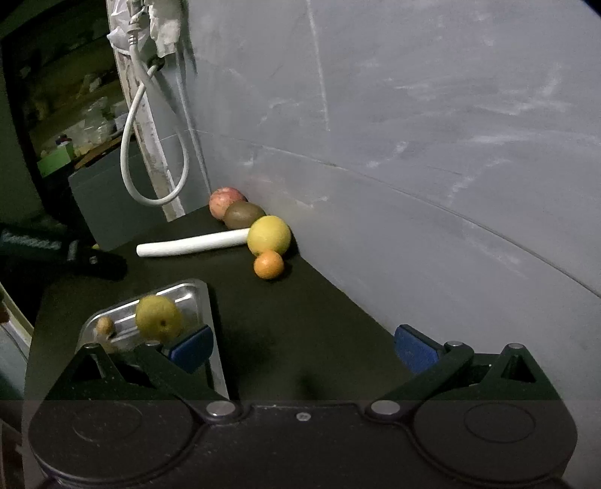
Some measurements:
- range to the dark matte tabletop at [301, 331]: 10.9 inches
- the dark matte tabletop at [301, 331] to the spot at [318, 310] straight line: 1.3 inches
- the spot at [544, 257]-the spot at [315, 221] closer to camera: The spot at [544, 257]
